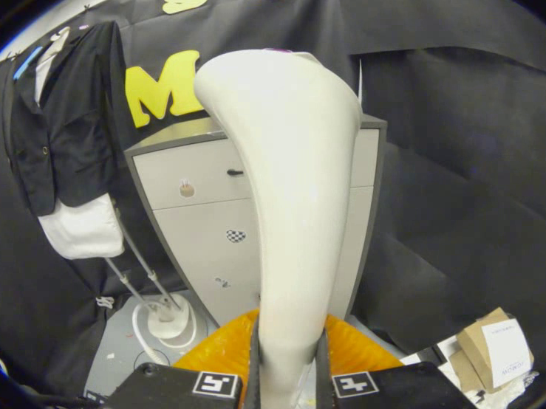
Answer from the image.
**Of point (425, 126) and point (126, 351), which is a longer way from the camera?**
Point (126, 351).

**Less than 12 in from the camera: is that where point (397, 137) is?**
Nope.

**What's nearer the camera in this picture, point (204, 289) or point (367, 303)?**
Point (204, 289).

